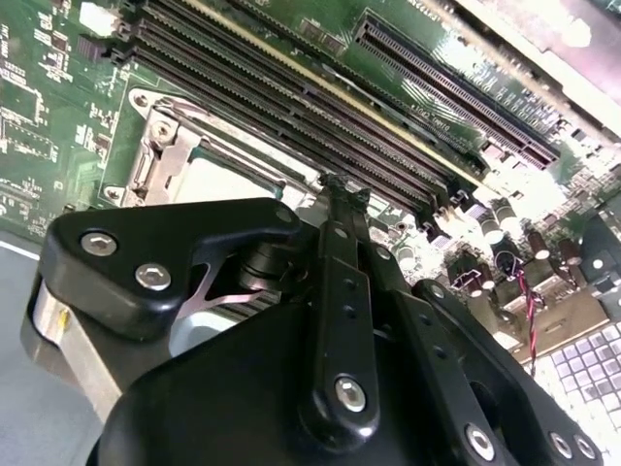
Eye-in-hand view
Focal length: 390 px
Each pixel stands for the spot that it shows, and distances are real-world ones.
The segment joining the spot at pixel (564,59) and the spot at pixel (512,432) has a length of 7.5 cm.
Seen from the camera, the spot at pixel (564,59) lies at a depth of 6.6 cm.
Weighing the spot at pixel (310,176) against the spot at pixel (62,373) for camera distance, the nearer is the spot at pixel (62,373).
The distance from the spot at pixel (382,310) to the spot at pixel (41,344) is 7.8 cm.
